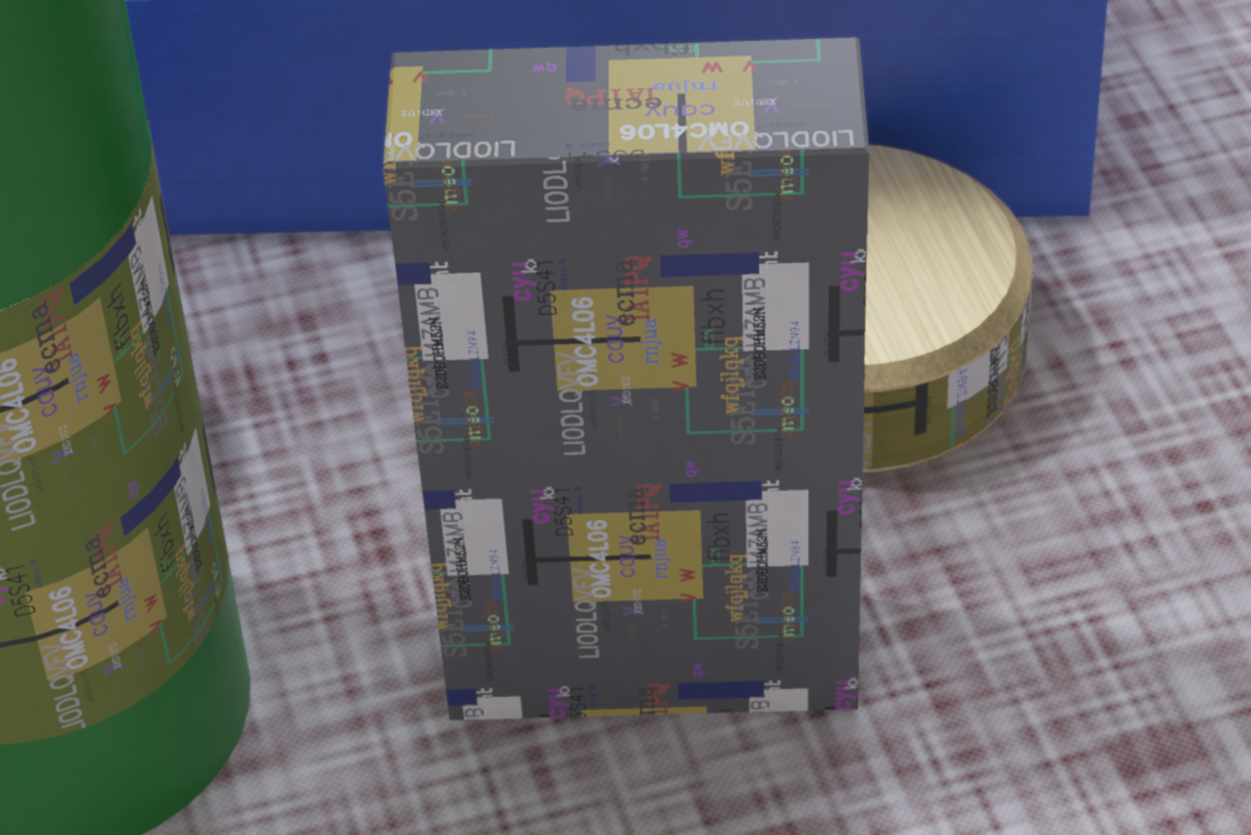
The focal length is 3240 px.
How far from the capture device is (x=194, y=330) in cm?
79.9

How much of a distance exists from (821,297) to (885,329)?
123mm

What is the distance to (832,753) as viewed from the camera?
27.47 inches

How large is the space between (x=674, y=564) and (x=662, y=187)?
0.340 feet

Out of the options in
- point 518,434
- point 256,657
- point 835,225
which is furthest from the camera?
point 256,657

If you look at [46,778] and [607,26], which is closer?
[46,778]

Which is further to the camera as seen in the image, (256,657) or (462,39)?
(462,39)

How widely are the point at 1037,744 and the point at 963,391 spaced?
0.090m

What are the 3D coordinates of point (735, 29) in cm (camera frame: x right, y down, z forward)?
(2.6, -9.3, 77.6)

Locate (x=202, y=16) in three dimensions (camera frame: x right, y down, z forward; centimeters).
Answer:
(-10.1, -9.6, 77.5)

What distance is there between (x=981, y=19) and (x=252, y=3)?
0.571ft

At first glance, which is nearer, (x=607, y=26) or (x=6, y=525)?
(x=6, y=525)

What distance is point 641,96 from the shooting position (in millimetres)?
606

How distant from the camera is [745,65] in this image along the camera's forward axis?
61.1 cm

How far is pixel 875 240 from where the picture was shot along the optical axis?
2.498 feet

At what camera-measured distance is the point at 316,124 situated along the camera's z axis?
798 mm

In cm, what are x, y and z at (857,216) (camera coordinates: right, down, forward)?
(4.3, -3.7, 60.4)

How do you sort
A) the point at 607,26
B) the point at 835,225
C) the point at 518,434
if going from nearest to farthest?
the point at 835,225 < the point at 518,434 < the point at 607,26

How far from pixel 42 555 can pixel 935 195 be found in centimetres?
25.2

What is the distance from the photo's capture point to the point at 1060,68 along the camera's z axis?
0.783 meters

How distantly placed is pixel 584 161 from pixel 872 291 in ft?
0.553

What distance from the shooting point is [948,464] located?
29.81 inches

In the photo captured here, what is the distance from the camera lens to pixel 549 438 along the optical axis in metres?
0.645
